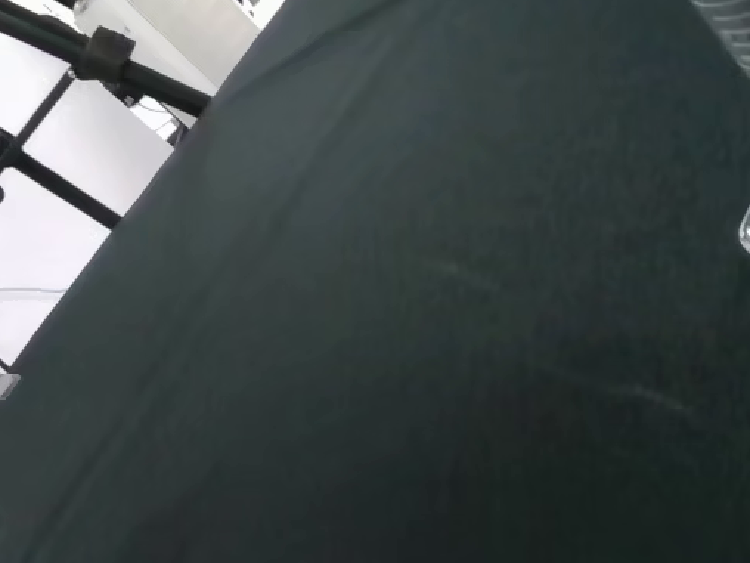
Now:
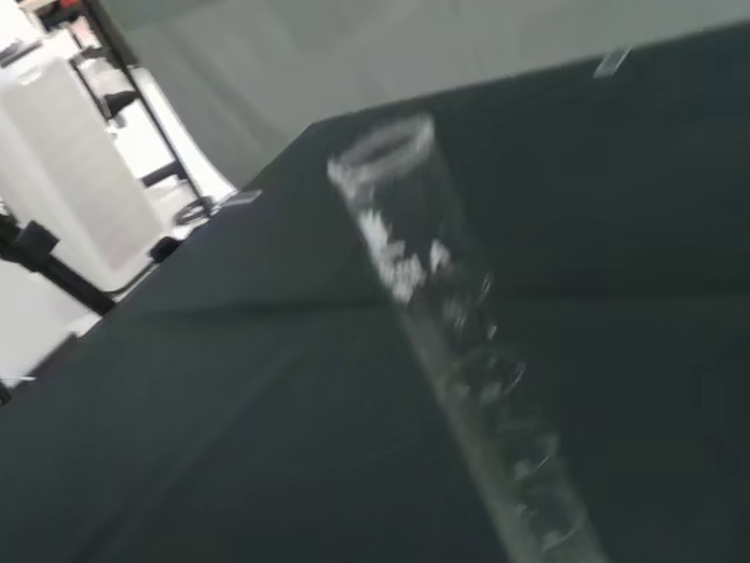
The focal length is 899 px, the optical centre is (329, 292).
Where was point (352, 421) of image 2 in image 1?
[467, 77]
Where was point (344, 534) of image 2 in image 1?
[467, 195]
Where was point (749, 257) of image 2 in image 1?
out of view
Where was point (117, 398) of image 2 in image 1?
[214, 175]
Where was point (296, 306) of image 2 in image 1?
[393, 3]
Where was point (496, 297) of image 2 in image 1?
out of view
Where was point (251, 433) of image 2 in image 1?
[349, 143]
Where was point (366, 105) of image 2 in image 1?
out of view
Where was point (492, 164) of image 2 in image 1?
out of view
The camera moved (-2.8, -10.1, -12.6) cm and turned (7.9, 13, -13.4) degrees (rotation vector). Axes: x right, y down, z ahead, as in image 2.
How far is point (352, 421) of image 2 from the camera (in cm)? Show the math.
Same point in image 1: (467, 77)
Lens distortion: small
Corrected for the turn = (467, 77) rotated by (-7.9, -13, 13.4) degrees = (293, 219)
Shift in y = 219 − 421 = -202 px
Pixels from centre = 219 − 292 = -73 px
Depth = (focal length × move down − pixels from centre × move ahead) / shift = (899 × (-10.1) − (-73) × (-12.6)) / (-202) = (-9079.9 − 919.8) / (-202) = -9999.7 / (-202) = 49.5 cm
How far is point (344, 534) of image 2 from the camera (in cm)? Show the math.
Same point in image 1: (467, 195)
Lens distortion: small
Corrected for the turn = (467, 195) rotated by (-7.9, -13, 13.4) degrees = (267, 330)
Shift in y = 330 − 534 = -204 px
Pixels from centre = 330 − 292 = 38 px
Depth = (focal length × move down − pixels from centre × move ahead) / shift = (899 × (-10.1) − 38 × (-12.6)) / (-204) = (-9079.9 − (-478.8)) / (-204) = -8601.1 / (-204) = 42.2 cm
